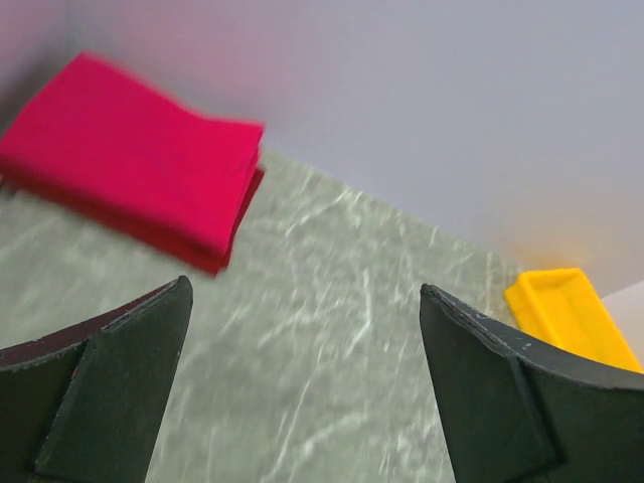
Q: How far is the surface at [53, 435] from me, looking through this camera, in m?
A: 0.074 m
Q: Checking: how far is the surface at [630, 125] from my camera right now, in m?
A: 0.590 m
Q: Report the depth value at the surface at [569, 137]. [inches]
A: 24.2 in
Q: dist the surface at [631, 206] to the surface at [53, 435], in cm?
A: 90.0 cm
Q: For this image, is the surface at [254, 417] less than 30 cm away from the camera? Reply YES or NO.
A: NO
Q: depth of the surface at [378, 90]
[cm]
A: 58.2 cm
